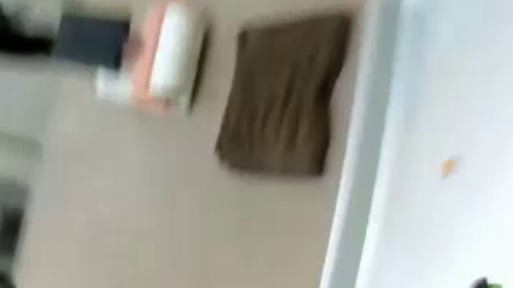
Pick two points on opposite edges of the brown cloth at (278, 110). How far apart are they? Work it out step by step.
Physical size ≈ 15.2 cm
Edges: (267, 173), (296, 20)
Size in the image = sqrt((296 - 267)^2 + (173 - 20)^2) = 156 px
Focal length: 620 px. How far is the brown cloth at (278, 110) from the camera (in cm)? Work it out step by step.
Distance from the camera = focal length * physical size / size in the image = 620 * 15.2 / 156 = 60.4 cm
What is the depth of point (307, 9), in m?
0.60
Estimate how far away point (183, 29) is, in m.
0.72
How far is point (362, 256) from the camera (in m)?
0.47
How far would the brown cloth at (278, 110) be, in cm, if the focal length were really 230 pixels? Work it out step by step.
Distance from the camera = focal length * physical size / size in the image = 230 * 15.2 / 156 = 22.4 cm
